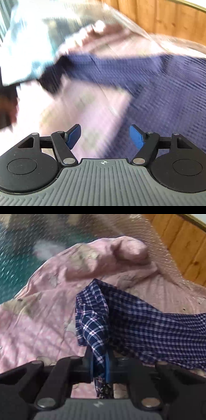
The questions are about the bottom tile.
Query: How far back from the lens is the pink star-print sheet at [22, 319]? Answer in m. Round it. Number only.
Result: 0.23
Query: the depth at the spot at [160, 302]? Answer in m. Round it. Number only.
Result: 0.42
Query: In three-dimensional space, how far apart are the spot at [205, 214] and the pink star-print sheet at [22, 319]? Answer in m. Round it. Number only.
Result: 0.56
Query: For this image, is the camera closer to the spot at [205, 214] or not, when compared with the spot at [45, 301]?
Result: no
